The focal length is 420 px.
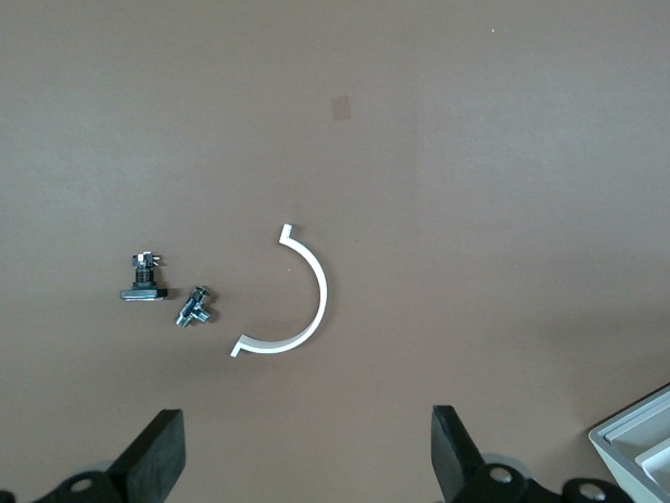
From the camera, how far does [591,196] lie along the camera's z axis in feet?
1.827

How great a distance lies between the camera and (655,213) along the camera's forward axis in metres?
0.557

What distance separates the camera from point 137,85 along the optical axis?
1.828 feet

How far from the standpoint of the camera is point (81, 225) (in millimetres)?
578

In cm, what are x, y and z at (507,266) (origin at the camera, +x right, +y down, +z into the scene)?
(23.5, 2.1, 56.9)

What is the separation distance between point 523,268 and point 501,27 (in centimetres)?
31.5

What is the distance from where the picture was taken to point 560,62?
1.775ft

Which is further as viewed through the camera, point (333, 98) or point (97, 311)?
point (97, 311)

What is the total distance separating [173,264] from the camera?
0.580 metres

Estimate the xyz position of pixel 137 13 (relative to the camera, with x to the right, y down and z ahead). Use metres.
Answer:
(-0.257, -0.309, 0.548)

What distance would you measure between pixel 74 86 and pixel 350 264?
43.7 cm

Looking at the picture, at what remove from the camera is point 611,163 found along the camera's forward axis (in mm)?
552

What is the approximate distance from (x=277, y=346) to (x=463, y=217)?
307 mm

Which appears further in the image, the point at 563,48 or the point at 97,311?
the point at 97,311

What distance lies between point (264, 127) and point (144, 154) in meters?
0.166

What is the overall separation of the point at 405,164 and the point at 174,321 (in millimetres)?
384

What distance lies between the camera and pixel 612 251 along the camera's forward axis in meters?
0.563

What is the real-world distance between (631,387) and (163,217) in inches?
27.22

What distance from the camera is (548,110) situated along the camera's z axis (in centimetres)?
54.7

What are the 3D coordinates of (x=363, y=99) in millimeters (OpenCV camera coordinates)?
(37, -199, 552)
